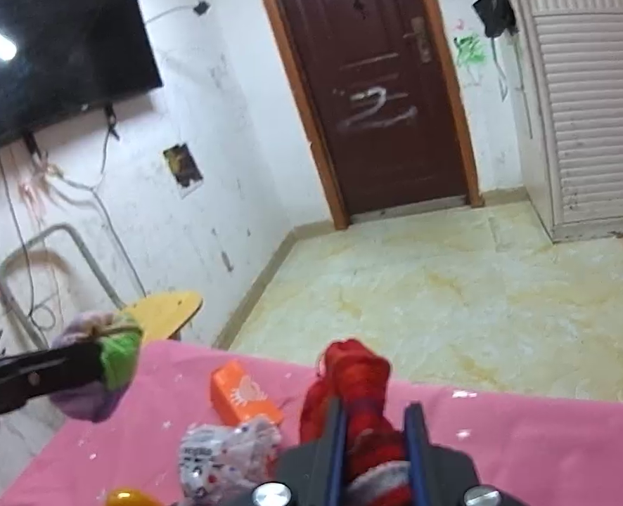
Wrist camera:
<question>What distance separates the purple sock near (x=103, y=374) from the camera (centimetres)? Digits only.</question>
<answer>17.2</answer>
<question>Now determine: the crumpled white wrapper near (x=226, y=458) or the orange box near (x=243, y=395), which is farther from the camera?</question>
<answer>orange box</answer>
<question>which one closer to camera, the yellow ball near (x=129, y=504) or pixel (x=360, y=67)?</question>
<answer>yellow ball near (x=129, y=504)</answer>
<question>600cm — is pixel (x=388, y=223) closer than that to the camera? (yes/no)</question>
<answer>Yes.</answer>
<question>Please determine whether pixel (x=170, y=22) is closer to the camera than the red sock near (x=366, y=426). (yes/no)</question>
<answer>No.</answer>
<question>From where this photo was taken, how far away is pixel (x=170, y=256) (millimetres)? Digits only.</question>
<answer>1651</answer>
